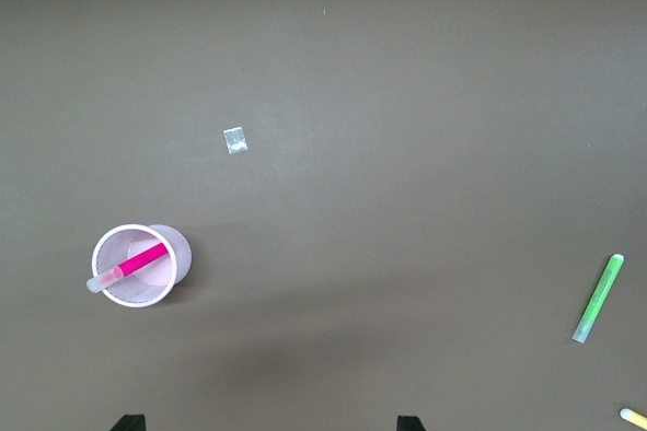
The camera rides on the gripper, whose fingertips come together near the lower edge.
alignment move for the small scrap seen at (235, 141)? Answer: Left 7.1 cm, up 18.4 cm
